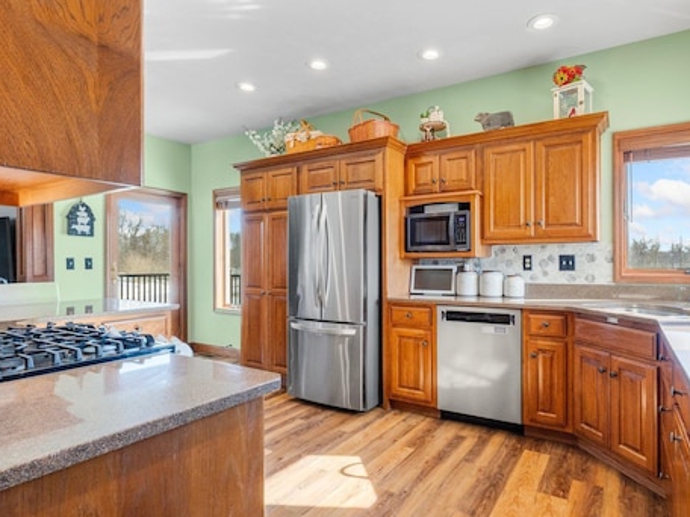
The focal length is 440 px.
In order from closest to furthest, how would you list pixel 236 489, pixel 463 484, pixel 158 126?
pixel 236 489 → pixel 463 484 → pixel 158 126

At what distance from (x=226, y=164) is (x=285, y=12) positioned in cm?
286

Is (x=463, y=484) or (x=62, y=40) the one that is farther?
(x=463, y=484)

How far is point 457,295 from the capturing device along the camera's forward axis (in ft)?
11.0

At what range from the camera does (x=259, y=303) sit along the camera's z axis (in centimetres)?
427

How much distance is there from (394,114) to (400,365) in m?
2.22

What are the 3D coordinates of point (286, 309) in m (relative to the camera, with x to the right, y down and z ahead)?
(-0.51, 0.46, 4.00)

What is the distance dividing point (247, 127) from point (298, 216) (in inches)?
70.6

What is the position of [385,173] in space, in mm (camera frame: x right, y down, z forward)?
(321, -657, 3351)

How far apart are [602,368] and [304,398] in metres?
2.21

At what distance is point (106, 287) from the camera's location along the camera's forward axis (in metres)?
4.85

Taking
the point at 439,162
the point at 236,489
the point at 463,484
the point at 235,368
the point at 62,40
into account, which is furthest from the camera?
the point at 439,162

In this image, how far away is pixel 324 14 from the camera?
264cm

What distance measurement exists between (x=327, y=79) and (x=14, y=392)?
312 cm

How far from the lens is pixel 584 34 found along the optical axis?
8.97ft

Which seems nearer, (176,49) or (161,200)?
(176,49)

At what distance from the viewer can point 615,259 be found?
9.48 ft

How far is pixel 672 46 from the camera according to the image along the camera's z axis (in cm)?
269

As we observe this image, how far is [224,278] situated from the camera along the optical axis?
17.8ft

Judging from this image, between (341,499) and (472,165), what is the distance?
2.39 metres

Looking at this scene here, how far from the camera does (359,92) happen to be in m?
3.85

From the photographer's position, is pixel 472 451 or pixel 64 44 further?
pixel 472 451

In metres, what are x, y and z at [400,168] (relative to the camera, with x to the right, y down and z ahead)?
(0.46, -0.73, 3.53)
